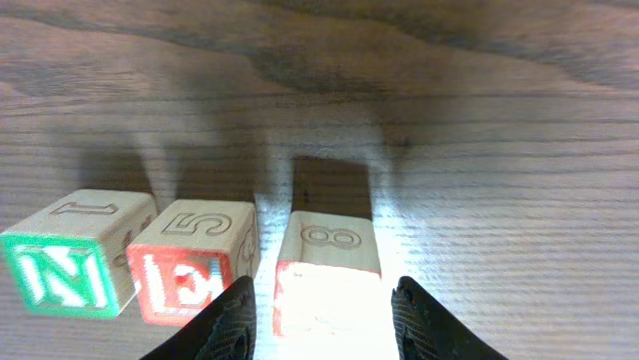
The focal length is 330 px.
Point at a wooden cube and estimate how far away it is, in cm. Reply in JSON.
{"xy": [329, 295], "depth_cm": 9.4}
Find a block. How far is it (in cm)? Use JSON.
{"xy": [65, 244], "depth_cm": 9.1}
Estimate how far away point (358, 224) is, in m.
0.112
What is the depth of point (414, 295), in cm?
8.0
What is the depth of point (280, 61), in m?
0.098
